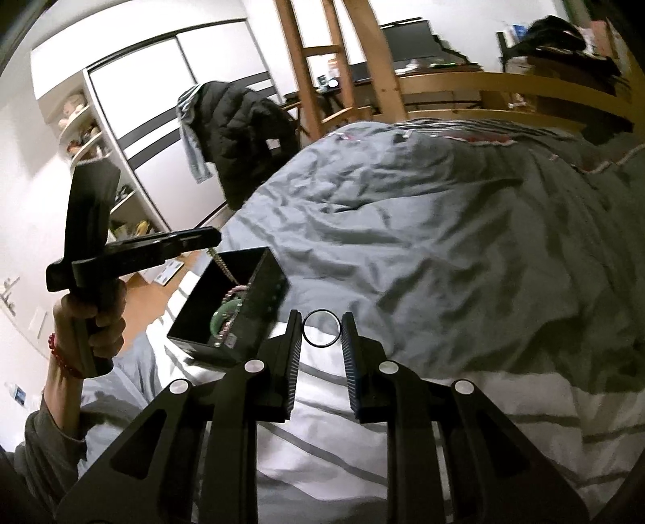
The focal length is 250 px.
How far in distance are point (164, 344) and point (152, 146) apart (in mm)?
1941

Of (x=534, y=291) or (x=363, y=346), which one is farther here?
(x=534, y=291)

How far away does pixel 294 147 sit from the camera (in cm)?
147.1

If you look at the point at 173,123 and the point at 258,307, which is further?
the point at 173,123

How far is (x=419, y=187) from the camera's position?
0.405m

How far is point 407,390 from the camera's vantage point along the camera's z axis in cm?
6.3

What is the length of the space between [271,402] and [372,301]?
0.789ft

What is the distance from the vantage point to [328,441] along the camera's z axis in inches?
7.38

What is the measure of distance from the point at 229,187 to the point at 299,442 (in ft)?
4.936

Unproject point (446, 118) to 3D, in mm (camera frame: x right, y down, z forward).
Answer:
(452, -519, 726)

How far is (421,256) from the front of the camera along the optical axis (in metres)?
0.294

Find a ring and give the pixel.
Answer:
(321, 329)

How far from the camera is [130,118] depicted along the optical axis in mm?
1283

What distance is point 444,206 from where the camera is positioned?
350mm

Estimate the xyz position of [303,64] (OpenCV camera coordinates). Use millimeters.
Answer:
(-58, -581, 573)

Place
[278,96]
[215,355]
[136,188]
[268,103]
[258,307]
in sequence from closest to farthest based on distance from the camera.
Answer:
[215,355] < [258,307] < [268,103] < [136,188] < [278,96]

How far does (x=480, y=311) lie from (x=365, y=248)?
0.188m

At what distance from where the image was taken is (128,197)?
154.3 centimetres
